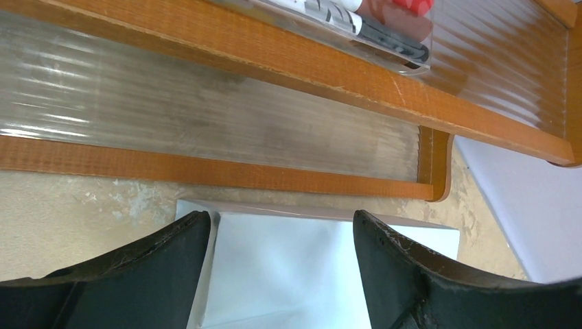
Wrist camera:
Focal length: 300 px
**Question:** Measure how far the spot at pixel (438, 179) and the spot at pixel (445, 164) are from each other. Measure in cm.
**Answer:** 2.0 centimeters.

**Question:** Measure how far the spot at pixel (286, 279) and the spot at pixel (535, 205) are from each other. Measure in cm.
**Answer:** 47.9 centimeters.

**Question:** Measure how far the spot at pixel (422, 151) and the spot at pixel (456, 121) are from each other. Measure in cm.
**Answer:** 23.5 centimeters.

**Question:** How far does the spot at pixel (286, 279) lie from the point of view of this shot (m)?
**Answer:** 0.154 meters.

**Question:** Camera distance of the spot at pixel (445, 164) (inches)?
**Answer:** 14.2 inches.

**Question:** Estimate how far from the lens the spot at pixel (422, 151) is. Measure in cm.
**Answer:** 38.6 centimeters.

